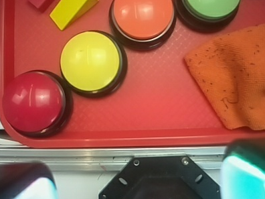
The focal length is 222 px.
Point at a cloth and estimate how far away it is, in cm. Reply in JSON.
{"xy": [236, 77], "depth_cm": 26.0}
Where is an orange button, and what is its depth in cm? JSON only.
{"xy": [142, 10], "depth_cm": 26.1}
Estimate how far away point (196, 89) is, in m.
0.295
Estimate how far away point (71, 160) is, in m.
0.292
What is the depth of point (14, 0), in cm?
29.7
